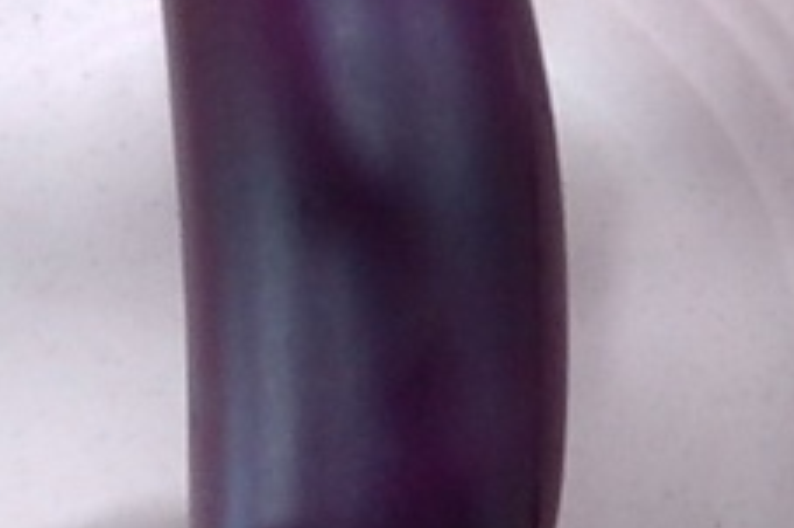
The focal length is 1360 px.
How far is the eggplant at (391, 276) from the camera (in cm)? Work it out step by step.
Actual span ≈ 3.8 cm
Opposite edges: (187, 281), (562, 273)
Span in pixels = √((562 − 187)² + (281 − 273)²) = 375 px
Depth = focal length × actual span ÷ span in pixels = 1360 × 3.8 ÷ 375 = 13.8 cm
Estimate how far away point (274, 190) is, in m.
0.129
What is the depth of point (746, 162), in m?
0.177
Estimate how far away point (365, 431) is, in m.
0.129
